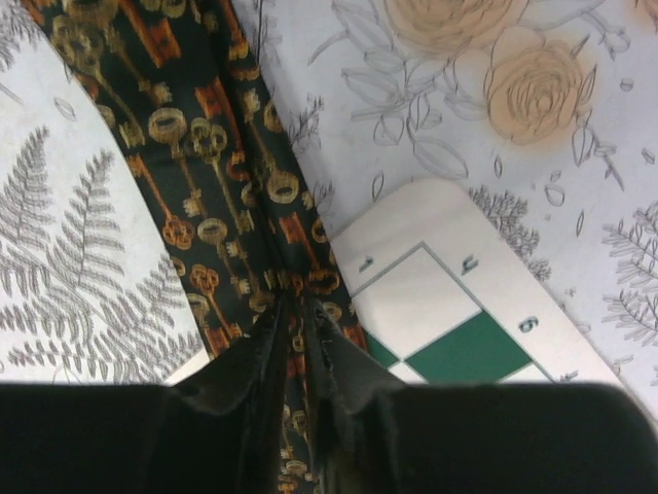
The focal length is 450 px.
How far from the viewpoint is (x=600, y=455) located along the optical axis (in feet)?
0.104

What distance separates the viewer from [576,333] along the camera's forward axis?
0.574ft

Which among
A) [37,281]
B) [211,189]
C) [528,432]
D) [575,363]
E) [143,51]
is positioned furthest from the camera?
[575,363]

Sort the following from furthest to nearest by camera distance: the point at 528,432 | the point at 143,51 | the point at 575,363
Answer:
the point at 575,363
the point at 143,51
the point at 528,432

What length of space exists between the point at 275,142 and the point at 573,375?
0.500ft

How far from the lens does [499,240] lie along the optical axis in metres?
0.153

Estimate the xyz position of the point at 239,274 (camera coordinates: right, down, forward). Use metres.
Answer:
(-0.030, 0.009, 0.144)

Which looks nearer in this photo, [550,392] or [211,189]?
[550,392]

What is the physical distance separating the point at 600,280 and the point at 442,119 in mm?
86

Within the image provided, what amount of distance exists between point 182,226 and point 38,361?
98 mm

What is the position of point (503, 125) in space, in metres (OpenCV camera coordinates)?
(0.051, -0.036, 0.135)

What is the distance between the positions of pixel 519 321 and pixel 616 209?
1.97 inches

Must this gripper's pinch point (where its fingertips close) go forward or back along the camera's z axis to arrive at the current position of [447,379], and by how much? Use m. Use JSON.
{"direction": "forward", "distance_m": 0.035}

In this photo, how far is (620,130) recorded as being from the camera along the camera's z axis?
0.137m

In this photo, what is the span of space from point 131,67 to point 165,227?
4.7 cm

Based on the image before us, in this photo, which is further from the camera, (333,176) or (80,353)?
(80,353)

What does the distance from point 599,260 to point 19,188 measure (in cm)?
19.6

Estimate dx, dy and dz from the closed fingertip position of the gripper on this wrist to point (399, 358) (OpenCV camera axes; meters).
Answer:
(0.039, 0.024, 0.028)

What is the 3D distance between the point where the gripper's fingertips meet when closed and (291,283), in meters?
0.008

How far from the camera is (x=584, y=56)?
12.6cm

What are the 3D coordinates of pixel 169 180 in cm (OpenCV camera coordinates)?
(-4.7, -1.9, 12.7)

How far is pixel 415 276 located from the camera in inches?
6.23

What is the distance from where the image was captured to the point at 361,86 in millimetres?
127

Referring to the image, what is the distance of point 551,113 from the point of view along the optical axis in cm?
13.4

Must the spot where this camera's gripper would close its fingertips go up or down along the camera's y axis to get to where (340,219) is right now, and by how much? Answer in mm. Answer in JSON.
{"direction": "up", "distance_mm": 29}

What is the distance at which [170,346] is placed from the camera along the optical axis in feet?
0.560

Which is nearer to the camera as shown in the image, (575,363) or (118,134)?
(118,134)
